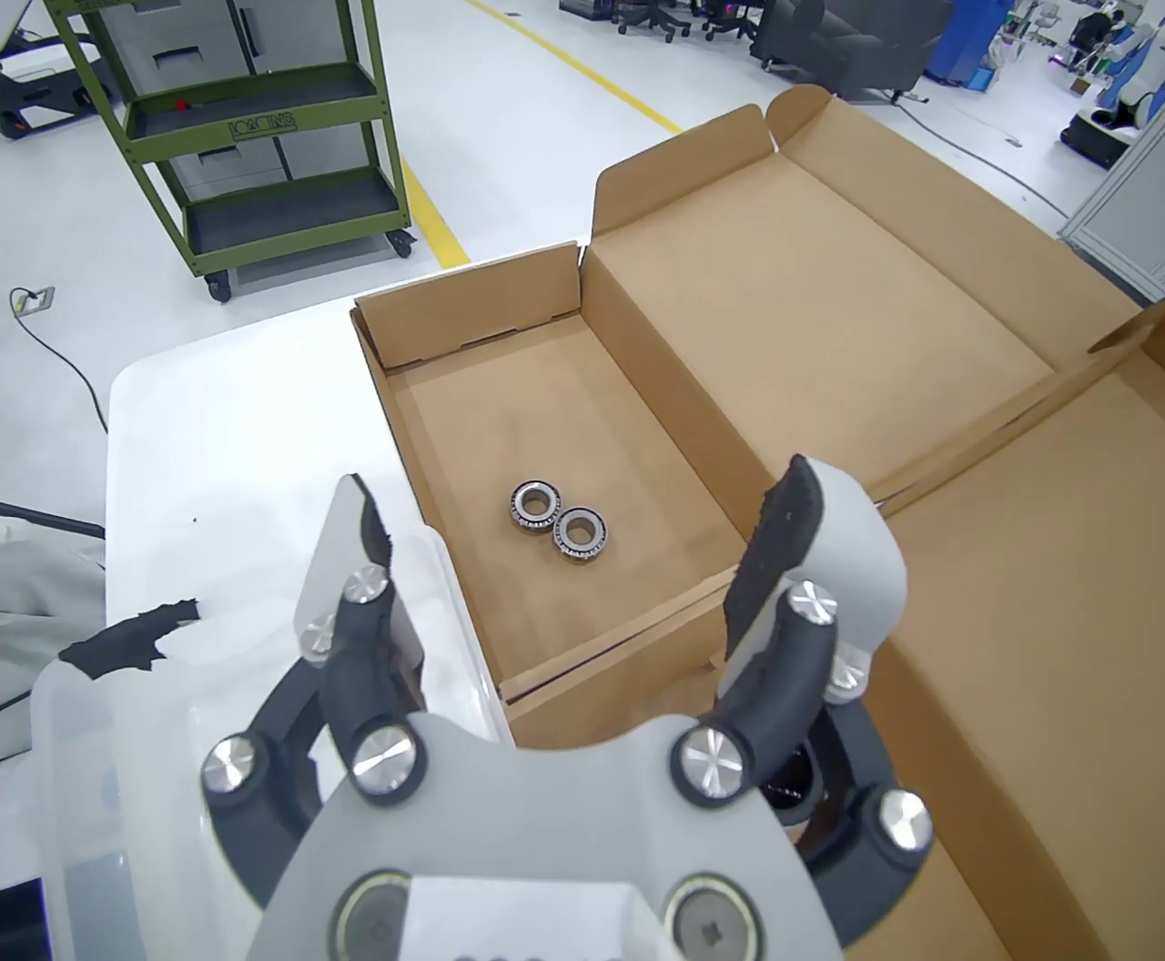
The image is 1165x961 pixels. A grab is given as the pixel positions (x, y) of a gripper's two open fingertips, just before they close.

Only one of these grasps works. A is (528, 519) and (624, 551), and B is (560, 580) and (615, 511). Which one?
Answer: B

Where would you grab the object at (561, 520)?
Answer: [[536, 554], [578, 494]]

